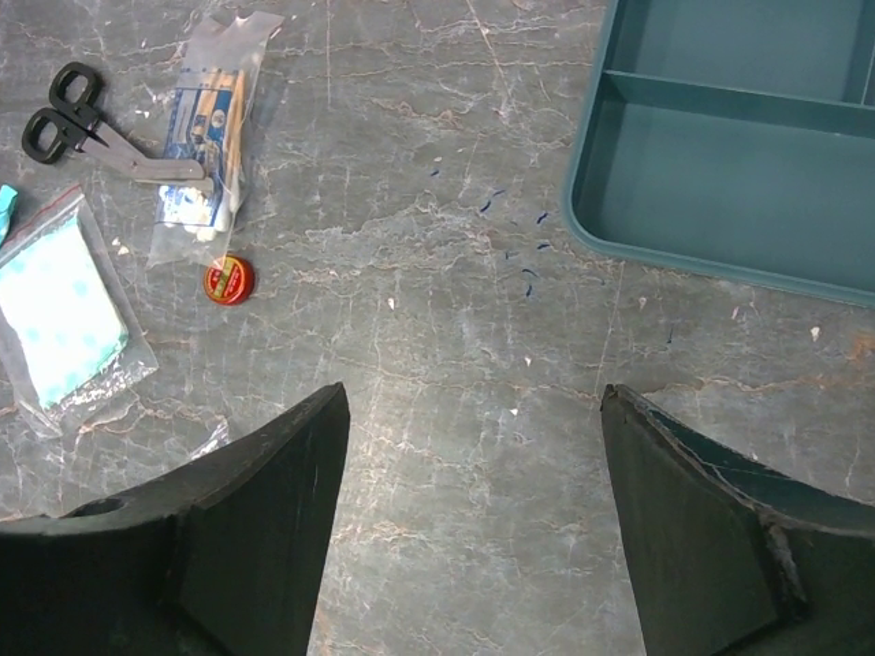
how far the small red cap at (230, 279) from the scissors at (85, 135)
[inches] Digits only.

5.1

which one closer to camera, the teal compartment tray at (818, 156) or the small red cap at (230, 279)?

teal compartment tray

How broad is the small red cap at (230, 279) in inches? Digits only.

1.1

